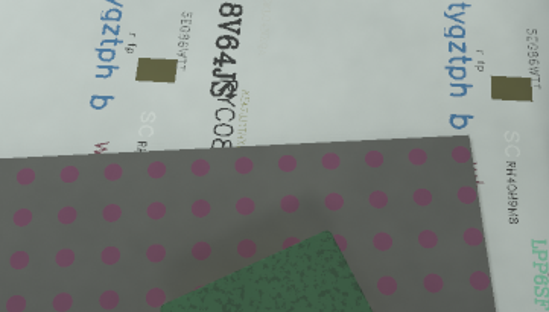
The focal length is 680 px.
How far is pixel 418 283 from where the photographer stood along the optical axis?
1.176 feet

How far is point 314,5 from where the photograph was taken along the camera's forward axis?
0.439 m

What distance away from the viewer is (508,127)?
400 mm

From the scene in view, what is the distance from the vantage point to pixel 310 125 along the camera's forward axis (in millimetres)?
403

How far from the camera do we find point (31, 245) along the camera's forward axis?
37.3cm

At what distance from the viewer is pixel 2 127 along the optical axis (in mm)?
407
